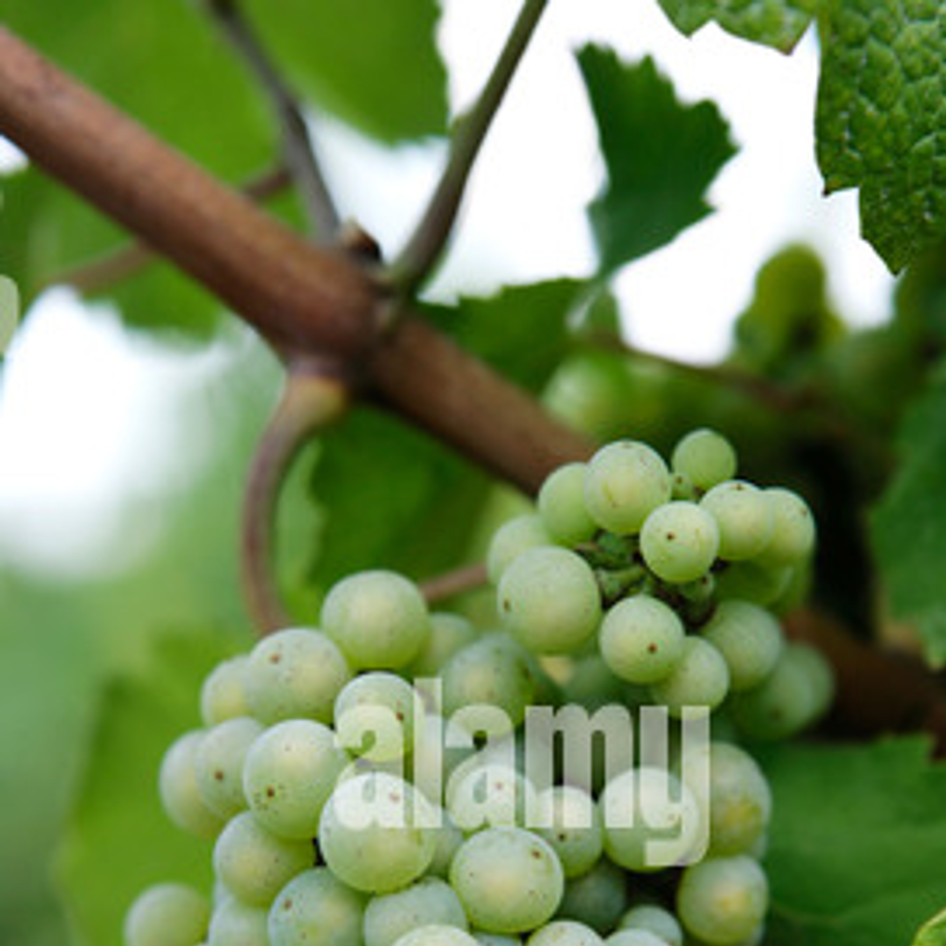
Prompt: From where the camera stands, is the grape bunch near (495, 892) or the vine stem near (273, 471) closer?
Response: the grape bunch

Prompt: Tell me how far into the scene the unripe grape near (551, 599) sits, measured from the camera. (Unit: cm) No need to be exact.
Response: approximately 29cm

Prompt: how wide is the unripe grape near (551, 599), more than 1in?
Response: no

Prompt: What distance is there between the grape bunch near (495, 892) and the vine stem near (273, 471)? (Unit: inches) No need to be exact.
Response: approximately 4in

